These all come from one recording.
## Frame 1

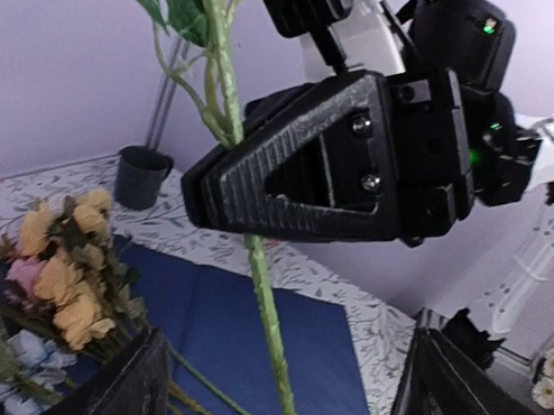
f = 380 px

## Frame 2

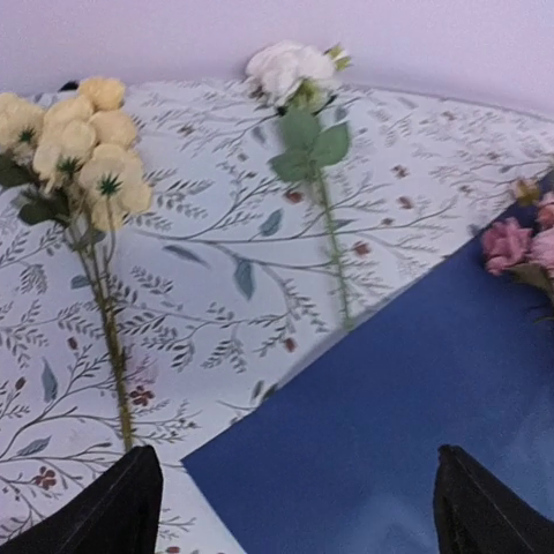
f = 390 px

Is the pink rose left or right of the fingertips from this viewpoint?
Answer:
right
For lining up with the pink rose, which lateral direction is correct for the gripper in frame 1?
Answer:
left
